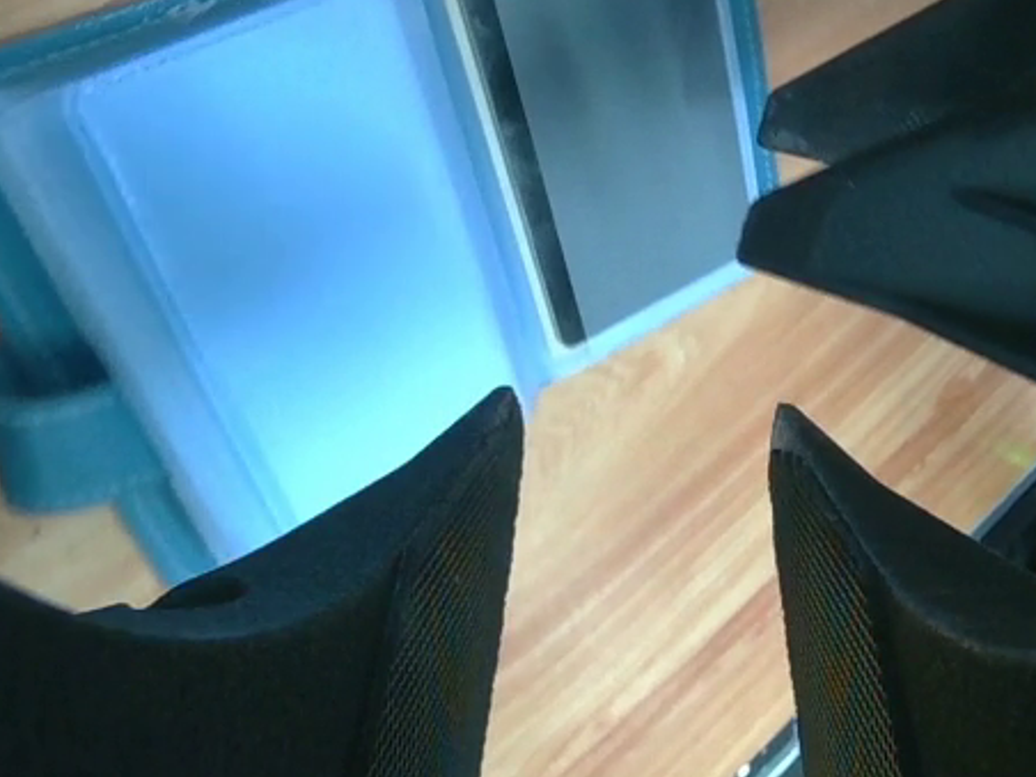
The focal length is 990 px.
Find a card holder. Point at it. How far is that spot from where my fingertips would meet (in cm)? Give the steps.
Where the fingertips would meet: at (638, 410), depth ≈ 14.9 cm
Card holder: at (338, 186), depth ≈ 16.4 cm
Forward = object depth − fingertip depth = 16.4 − 14.9 = 1.5 cm
Right of the fingertips ≈ -5.0 cm
Down from the fingertips ≈ -3.5 cm
Distance = √(forward² + right² + down²) = √(1.5² + (-5.0)² + (-3.5)²) = 6.3 cm
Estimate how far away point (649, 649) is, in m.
0.28
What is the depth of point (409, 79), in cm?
16.8
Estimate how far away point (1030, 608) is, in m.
0.07
